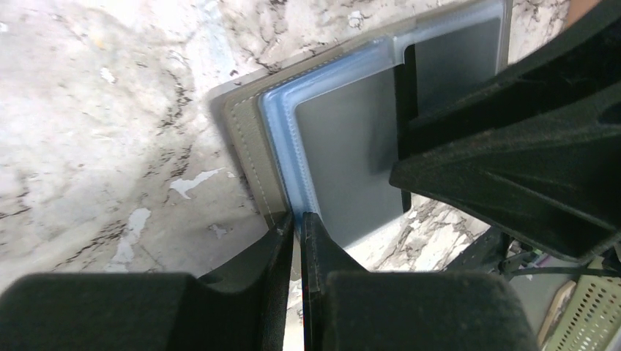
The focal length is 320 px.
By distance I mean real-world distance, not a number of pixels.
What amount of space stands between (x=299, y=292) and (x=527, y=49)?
0.239 meters

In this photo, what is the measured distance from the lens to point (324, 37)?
133mm

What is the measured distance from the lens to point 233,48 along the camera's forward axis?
0.113 m

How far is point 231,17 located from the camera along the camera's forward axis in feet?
0.358

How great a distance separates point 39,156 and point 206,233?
61 mm

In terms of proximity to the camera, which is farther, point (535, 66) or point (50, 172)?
point (535, 66)

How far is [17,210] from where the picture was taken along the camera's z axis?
0.093 m

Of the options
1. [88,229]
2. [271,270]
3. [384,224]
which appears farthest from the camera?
[384,224]

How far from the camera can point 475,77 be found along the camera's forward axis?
192mm

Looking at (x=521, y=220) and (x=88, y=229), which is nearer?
(x=88, y=229)

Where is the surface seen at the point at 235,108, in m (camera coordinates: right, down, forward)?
(-0.029, -0.026, 0.117)

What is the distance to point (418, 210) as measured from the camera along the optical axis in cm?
22.2

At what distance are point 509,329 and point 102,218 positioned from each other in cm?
11.9

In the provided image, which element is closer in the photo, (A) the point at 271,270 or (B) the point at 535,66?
(A) the point at 271,270

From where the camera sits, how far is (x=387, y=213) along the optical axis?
0.191m

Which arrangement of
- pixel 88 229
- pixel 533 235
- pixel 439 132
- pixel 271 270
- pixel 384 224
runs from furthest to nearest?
pixel 384 224
pixel 439 132
pixel 533 235
pixel 88 229
pixel 271 270

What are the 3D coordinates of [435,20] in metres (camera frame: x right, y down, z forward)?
(0.063, -0.083, 0.163)

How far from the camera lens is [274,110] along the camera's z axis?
0.403 ft

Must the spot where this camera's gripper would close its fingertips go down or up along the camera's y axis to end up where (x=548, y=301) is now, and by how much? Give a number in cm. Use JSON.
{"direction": "down", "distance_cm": 21.8}

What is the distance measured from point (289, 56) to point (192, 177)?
0.061m

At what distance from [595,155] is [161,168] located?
0.487 ft

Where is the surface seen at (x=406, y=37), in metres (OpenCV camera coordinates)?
(0.045, -0.069, 0.153)

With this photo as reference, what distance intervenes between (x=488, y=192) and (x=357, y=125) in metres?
0.063

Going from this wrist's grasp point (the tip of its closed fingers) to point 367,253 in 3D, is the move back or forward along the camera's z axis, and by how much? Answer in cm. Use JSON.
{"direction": "forward", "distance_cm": 5.6}

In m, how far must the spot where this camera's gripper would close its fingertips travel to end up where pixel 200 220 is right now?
0.044

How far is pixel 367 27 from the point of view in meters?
0.143

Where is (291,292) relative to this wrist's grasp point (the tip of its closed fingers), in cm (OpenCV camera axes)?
(-0.5, 4.4, 2.6)
